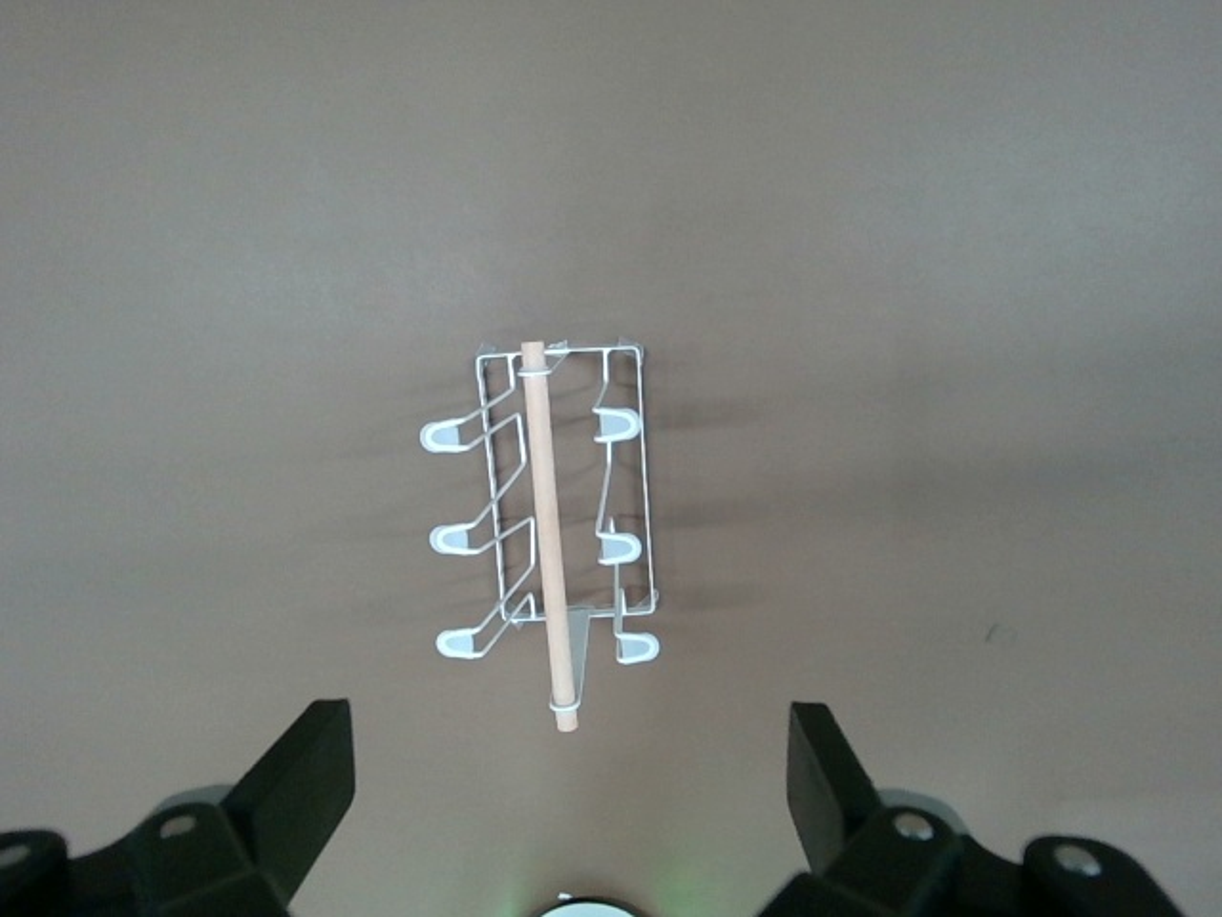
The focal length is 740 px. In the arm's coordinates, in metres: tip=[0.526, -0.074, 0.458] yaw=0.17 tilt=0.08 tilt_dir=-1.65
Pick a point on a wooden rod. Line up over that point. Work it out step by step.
Wooden rod: at (531, 352)
Spot straight below the gripper: (615, 451)
Gap right in the picture ≈ -0.042 m
Gap up in the picture ≈ 0.084 m
Picture right, in the arm's axes = (cos(yaw), sin(yaw)) = (cos(0.17), sin(0.17)) = (0.986, 0.169)
Picture up, in the arm's axes = (-sin(yaw), cos(yaw)) = (-0.169, 0.986)
Move = gap right × picture right + gap up × picture up = -0.042 × (0.986, 0.169) + 0.084 × (-0.169, 0.986) = (-0.056, 0.076) m
New position = tip + move = (0.526, -0.074) + (-0.056, 0.076) = (0.470, 0.002) m
Distance to move = √((-0.056)² + 0.076²) = 0.094 m
Lined up before moving (within 0.02 m)? 0.094 ≥ 0.02, so no
